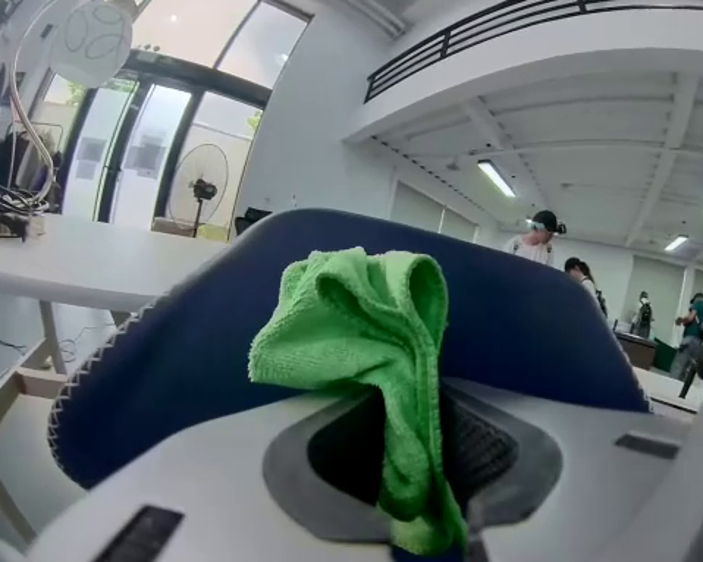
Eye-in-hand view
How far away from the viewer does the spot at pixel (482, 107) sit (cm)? 166.9
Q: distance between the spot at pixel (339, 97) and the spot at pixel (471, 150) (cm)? 221.2
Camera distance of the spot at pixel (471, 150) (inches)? 105.1
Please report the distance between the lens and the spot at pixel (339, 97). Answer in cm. 288.8
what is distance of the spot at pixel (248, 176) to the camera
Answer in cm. 270.7
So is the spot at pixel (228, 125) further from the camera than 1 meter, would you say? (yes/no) Yes.
